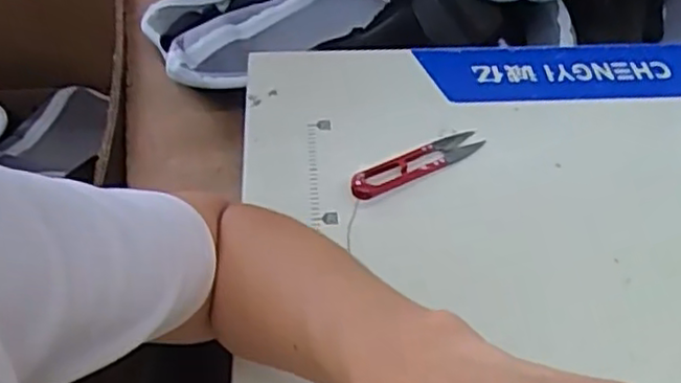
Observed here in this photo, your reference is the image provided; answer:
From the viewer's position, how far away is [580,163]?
559 millimetres

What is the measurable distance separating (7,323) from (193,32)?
582mm

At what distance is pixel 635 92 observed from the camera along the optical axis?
0.63m

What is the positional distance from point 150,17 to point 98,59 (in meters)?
0.22

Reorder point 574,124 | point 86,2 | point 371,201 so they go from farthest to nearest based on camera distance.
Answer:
point 86,2 → point 574,124 → point 371,201

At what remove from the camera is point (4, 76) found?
1.15 metres

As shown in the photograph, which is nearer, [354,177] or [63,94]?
[354,177]

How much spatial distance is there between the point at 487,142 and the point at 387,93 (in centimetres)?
9.4

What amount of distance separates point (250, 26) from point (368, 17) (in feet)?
0.44

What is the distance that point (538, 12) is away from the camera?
75.0cm

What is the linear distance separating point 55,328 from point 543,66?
1.607 feet

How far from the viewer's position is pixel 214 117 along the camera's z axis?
79.9 cm

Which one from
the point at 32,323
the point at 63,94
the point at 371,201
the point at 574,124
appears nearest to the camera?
the point at 32,323

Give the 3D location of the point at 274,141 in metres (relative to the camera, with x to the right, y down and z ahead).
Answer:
(-0.052, -0.039, 0.569)

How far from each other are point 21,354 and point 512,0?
588mm

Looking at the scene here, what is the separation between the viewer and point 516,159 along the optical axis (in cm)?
56.1

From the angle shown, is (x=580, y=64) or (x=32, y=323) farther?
(x=580, y=64)

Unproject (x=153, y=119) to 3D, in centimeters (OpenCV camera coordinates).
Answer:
(-21.4, -8.2, 82.6)

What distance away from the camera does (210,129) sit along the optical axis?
0.79 metres

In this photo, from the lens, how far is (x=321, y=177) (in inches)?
21.32

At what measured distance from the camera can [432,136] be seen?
1.860 feet

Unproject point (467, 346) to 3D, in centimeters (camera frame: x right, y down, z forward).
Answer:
(4.2, 5.2, 24.2)

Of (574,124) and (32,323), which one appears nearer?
(32,323)
